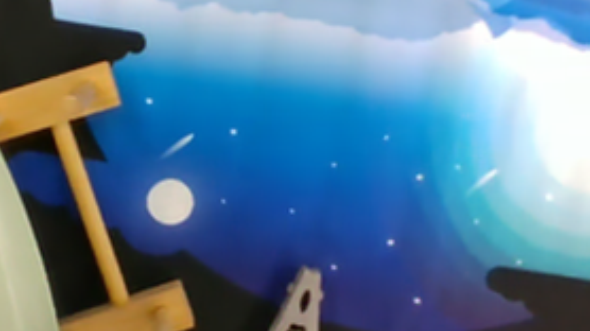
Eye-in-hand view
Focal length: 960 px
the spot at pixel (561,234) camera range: 487 mm
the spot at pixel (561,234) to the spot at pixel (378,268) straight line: 91 mm
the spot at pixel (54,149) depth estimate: 450 mm
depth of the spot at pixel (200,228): 464 mm
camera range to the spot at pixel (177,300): 451 mm
